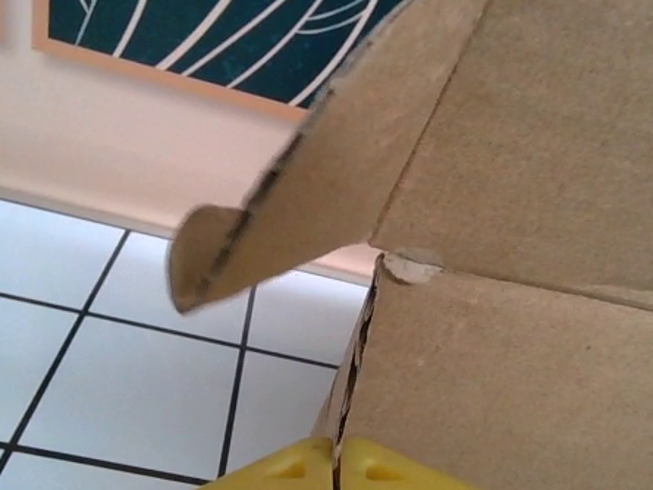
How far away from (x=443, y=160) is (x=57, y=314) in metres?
0.323

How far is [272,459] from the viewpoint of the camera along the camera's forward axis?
8.3 cm

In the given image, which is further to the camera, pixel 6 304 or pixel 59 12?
pixel 59 12

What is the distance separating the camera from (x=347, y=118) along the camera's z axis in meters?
0.072

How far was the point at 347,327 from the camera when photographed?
413 millimetres

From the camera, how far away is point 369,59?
6.9 centimetres

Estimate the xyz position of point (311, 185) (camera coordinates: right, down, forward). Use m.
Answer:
(-0.002, -0.008, 0.077)

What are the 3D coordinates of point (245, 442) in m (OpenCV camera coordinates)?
(-0.043, 0.106, 0.307)

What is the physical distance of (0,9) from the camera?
1.288 ft

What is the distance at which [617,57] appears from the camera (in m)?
0.070

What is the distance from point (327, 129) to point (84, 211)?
16.69 inches

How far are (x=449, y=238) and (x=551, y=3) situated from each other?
0.119ft

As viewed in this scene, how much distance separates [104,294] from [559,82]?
0.348 metres

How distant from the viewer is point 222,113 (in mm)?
430

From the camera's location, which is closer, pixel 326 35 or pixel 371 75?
pixel 371 75

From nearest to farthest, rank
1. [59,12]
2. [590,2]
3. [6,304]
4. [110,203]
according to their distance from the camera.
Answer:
1. [590,2]
2. [6,304]
3. [59,12]
4. [110,203]

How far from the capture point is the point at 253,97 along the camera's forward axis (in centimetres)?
42.4

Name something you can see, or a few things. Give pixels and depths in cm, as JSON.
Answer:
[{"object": "box", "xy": [590, 389], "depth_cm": 10.5}]
